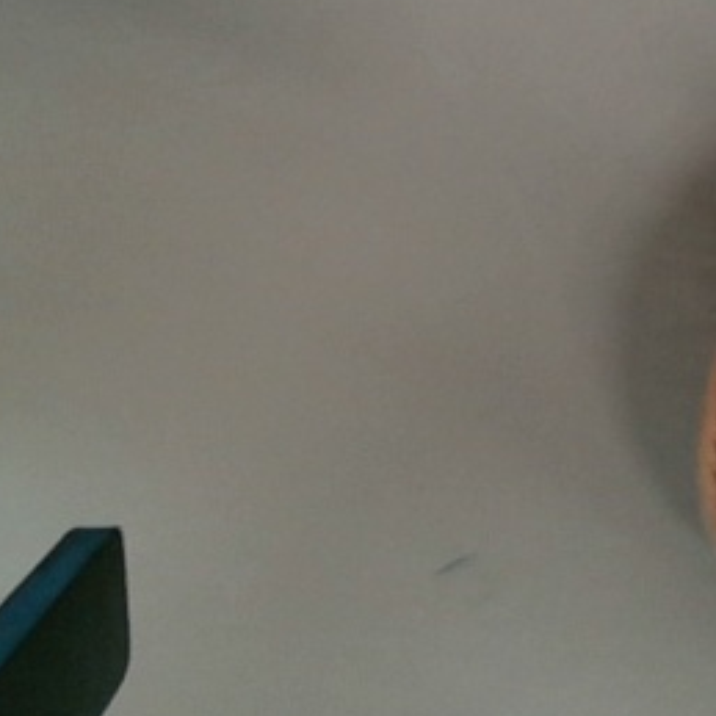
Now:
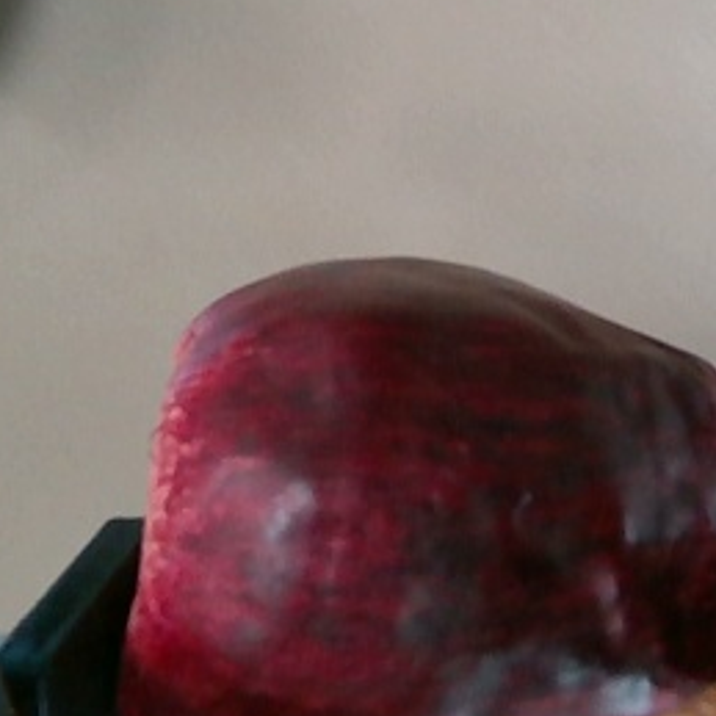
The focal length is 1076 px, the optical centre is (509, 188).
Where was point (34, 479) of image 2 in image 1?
[285, 163]
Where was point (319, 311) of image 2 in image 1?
moved
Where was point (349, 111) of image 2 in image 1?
out of view
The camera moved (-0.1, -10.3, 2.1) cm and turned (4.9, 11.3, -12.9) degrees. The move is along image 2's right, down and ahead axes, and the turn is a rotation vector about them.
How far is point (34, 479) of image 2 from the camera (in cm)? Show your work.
Match in image 1: (285, 163)
Lens distortion: small
Without the rotation = (285, 163) rotated by (-4.9, -11.3, 12.9) degrees = (54, 179)
Disparity in y = 179 - 479 = -300 px
Pixels from centre = 179 - 188 = -9 px
Depth = (focal length × move down - pixels from centre × move ahead) / disparity = (1076 × (-10.3) - (-9) × 2.1) / (-300) = (-11082.8 - (-18.9)) / (-300) = -11063.9 / (-300) = 36.9 cm
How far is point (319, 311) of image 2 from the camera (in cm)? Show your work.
Match in image 1: it moved, so can't triangulate
Depth by eye ≈ 12.6 cm
